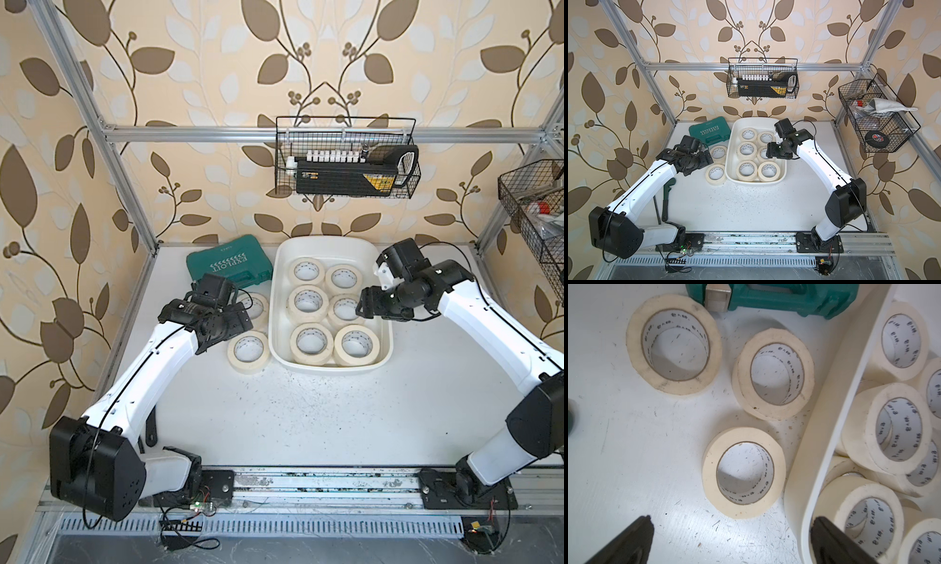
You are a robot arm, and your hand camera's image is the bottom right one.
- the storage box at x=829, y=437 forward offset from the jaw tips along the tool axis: 10 cm
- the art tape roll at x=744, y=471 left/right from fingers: 2 cm to the right
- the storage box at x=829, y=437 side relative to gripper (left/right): Right
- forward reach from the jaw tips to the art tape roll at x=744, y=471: 14 cm
